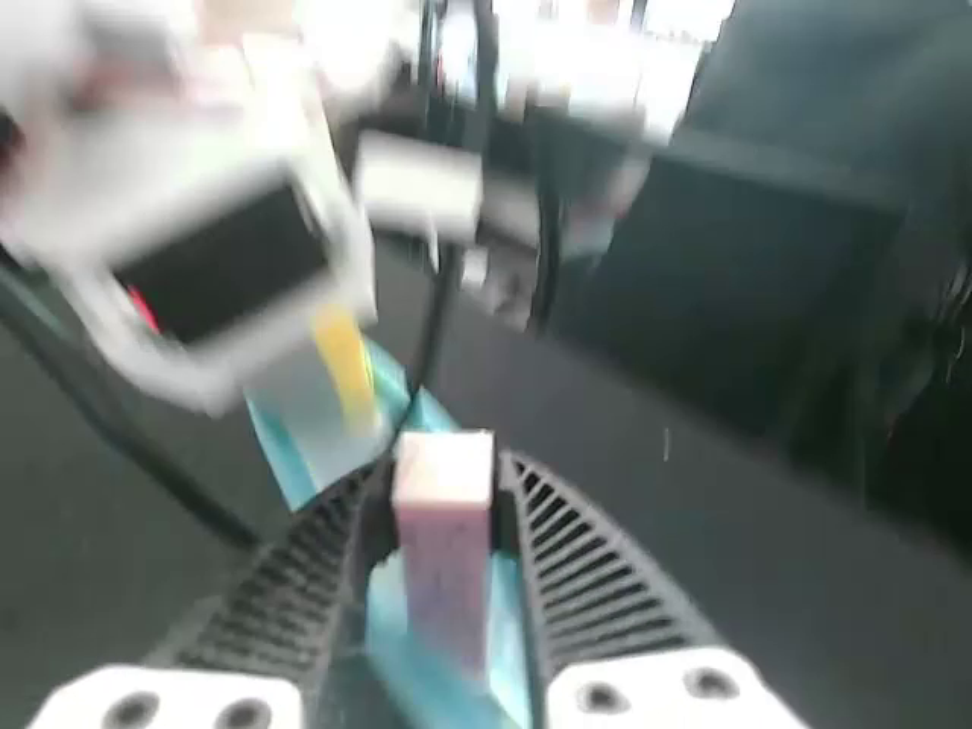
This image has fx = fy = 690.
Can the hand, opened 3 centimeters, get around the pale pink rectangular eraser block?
yep
